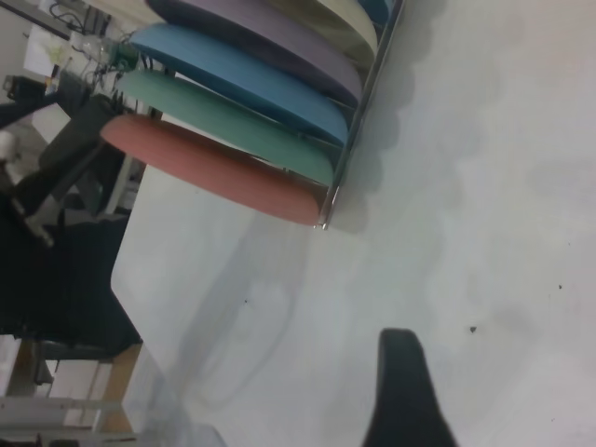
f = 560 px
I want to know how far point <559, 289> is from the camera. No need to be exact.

346 mm

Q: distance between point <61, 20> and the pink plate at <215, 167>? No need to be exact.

1860 mm

